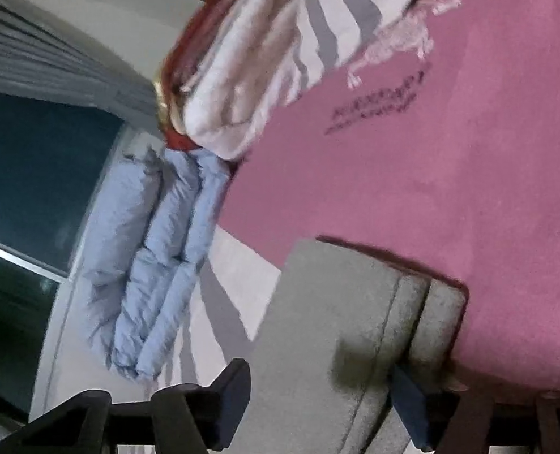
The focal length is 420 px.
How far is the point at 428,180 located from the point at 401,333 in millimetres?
91

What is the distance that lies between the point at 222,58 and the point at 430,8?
599 mm

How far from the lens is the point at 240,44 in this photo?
0.819 metres

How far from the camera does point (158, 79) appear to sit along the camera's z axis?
0.864 meters

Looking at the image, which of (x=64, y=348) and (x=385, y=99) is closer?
(x=385, y=99)

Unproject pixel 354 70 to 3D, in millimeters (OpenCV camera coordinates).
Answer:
(74, -163, 414)

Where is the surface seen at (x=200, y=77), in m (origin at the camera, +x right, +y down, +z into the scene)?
(-0.167, -0.310, 0.826)

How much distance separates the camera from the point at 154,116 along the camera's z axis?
168.7 centimetres

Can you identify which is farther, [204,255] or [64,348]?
[64,348]

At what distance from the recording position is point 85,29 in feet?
5.547

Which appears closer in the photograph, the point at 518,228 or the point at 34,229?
the point at 518,228

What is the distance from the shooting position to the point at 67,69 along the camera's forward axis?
5.192 ft

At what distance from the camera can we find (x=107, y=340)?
0.899 m

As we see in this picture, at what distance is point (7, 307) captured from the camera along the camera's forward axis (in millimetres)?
1693

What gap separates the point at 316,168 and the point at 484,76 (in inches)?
8.35

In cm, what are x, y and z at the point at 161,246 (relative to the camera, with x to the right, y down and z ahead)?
(-25.8, 3.9, 89.4)

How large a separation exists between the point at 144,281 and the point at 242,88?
0.461 metres

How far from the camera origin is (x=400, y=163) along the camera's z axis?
0.239m

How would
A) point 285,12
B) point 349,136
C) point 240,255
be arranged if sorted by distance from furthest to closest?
point 285,12, point 240,255, point 349,136

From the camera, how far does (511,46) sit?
0.173m

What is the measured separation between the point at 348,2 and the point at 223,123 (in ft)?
1.521

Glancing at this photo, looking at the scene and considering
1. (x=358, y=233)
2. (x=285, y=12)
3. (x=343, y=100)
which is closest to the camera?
(x=358, y=233)

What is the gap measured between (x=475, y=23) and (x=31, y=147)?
198.8cm
